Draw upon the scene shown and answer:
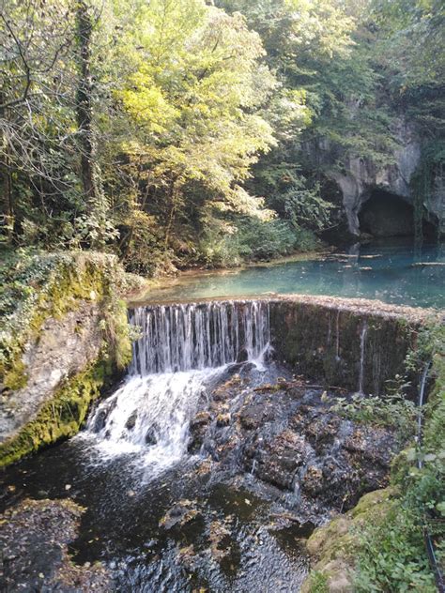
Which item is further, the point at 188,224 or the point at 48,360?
the point at 188,224

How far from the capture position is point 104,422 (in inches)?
261

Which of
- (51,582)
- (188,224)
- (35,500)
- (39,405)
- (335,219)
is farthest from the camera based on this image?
(335,219)

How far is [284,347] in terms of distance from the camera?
789cm

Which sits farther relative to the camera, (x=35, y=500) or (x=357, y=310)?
(x=357, y=310)

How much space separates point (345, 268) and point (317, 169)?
7.01 metres

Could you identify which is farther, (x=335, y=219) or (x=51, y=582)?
(x=335, y=219)

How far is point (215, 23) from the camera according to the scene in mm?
10766

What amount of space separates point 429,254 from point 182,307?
13.0 meters

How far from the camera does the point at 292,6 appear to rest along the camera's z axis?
1543 cm

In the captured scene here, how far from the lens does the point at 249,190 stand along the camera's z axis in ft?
54.7

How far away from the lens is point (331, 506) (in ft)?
14.9

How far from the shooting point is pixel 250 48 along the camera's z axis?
1147 centimetres

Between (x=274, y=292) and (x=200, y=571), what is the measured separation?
7.13 meters

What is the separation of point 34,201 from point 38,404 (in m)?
5.72

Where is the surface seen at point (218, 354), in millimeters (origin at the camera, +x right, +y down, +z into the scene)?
(-91, 1242, 8156)

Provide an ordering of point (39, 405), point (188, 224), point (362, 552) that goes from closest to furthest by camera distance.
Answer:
point (362, 552)
point (39, 405)
point (188, 224)

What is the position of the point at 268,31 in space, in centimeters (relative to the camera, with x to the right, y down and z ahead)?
(194, -1107, 1583)

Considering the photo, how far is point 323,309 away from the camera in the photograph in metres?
7.33

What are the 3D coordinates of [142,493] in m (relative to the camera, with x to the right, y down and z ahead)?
(-1.05, 2.57, 4.96)

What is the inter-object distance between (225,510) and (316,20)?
59.8ft

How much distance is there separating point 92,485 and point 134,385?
103 inches

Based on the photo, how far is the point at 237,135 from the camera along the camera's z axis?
11242mm
